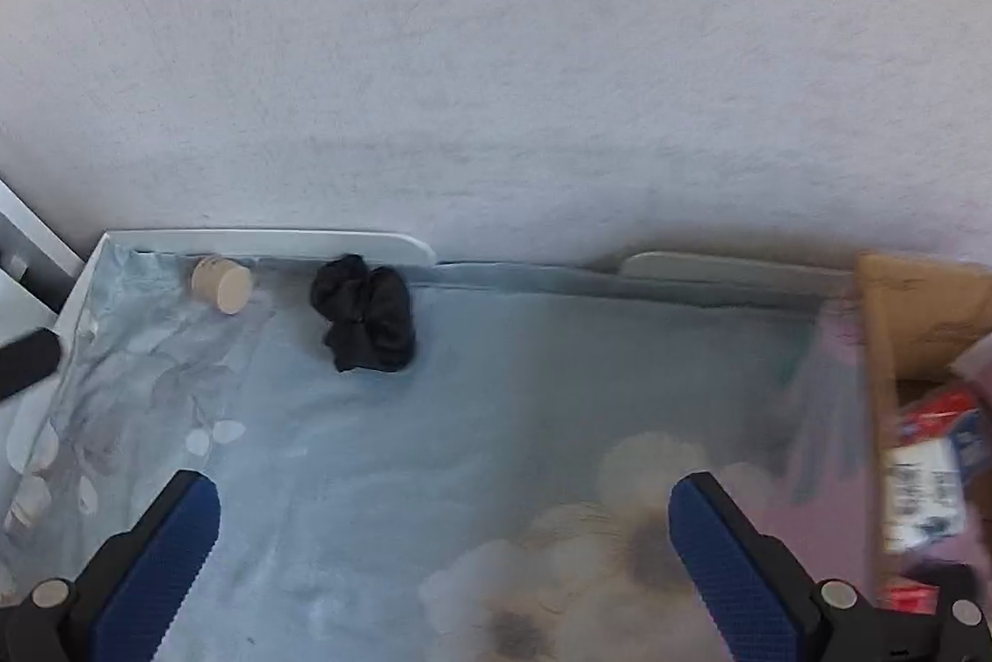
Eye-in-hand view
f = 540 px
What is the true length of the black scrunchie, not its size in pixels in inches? Approximately 2.6 inches
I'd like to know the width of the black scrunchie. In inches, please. Approximately 1.8 inches
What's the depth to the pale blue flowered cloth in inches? Approximately 8.5 inches
